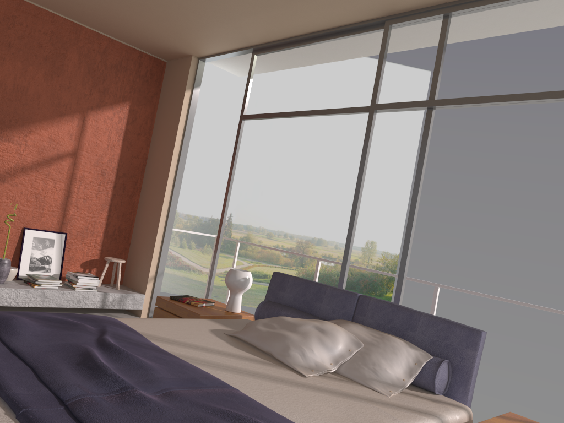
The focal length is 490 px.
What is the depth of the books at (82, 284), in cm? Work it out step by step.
Edges: (68, 280), (99, 283)
Actual size ~ 34.5 cm
Size in the image = sqrt((99 - 68)**2 + (283 - 280)**2) = 31 px
Depth = focal length * actual size / size in the image = 490 * 34.5 / 31 = 545.3 cm
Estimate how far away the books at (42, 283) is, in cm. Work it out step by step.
Edges: (23, 280), (61, 284)
Actual size ~ 40.7 cm
Size in the image = sqrt((61 - 23)**2 + (284 - 280)**2) = 38 px
Depth = focal length * actual size / size in the image = 490 * 40.7 / 38 = 524.8 cm
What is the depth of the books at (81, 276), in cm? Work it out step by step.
Edges: (66, 274), (98, 277)
Actual size ~ 35.4 cm
Size in the image = sqrt((98 - 66)**2 + (277 - 274)**2) = 32 px
Depth = focal length * actual size / size in the image = 490 * 35.4 / 32 = 542.1 cm
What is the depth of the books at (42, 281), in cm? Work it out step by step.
Edges: (28, 279), (61, 280)
Actual size ~ 34.6 cm
Size in the image = sqrt((61 - 28)**2 + (280 - 279)**2) = 33 px
Depth = focal length * actual size / size in the image = 490 * 34.6 / 33 = 513.8 cm
